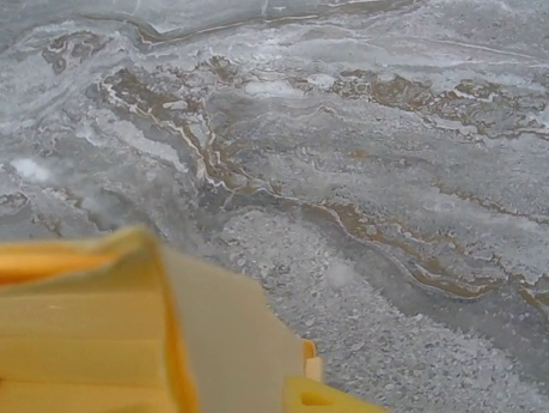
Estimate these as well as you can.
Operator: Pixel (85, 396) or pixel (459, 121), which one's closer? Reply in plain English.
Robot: Weighing pixel (459, 121) against pixel (85, 396) for camera distance, the nearer is pixel (85, 396).
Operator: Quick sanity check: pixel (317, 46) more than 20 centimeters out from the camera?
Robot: yes
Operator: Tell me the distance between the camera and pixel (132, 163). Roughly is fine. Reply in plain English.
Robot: The distance between the camera and pixel (132, 163) comes out to 28 centimeters.
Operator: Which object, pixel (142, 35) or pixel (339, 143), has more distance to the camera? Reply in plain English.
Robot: For pixel (142, 35) versus pixel (339, 143), the deeper object is pixel (142, 35).
